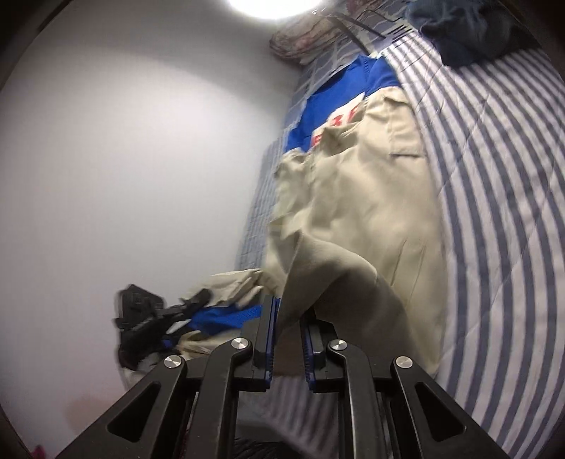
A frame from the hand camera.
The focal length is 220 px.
1. Distance, the spot at x=366, y=374 to the white wall located at x=124, y=159?
66.7 cm
2. How far away from the viewer does the spot at x=208, y=78 sit?
That's 62.9 cm.
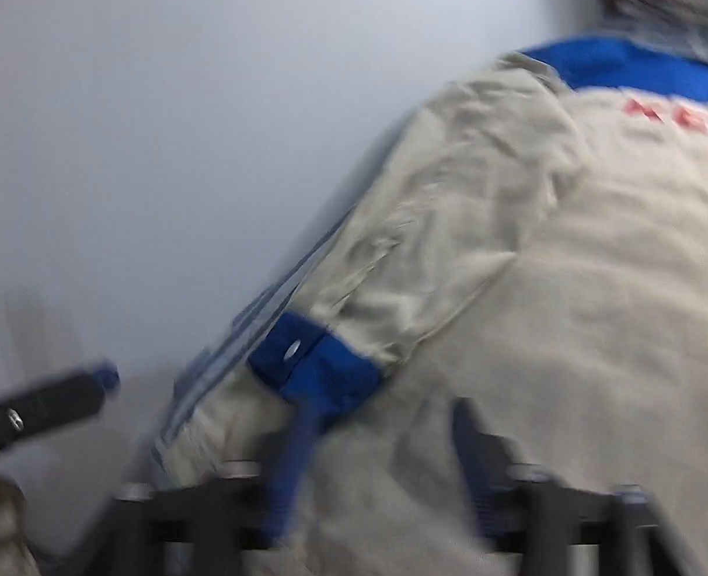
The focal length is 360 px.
3. Distance, the spot at x=530, y=486 to the blue cuff located at x=313, y=363?
15.1 cm
4. How far away from the viewer does the blue cuff located at x=313, y=363 sit?
That's 20.3 cm.
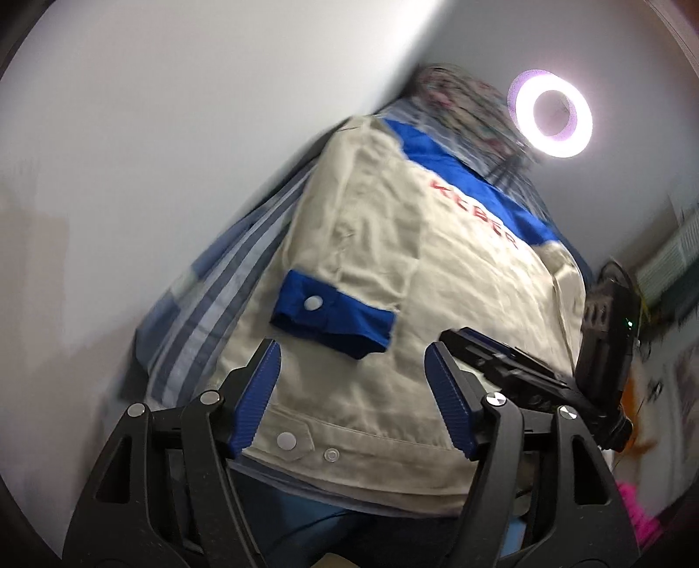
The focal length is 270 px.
5. Distance, the beige jacket located at x=436, y=284 to the white wall located at x=174, y=131?
31.3 cm
6. How far away from the viewer does the blue cuff located at x=331, y=318 sit?
That's 20.7 cm.
